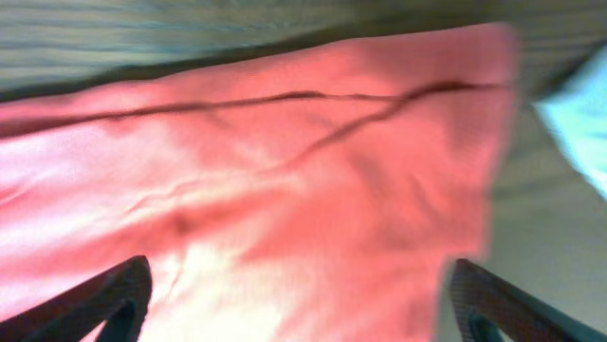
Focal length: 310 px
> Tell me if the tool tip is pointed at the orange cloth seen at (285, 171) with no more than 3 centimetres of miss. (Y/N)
Y.
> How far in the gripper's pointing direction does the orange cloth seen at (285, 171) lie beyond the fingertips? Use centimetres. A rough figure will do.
Approx. 6 centimetres.
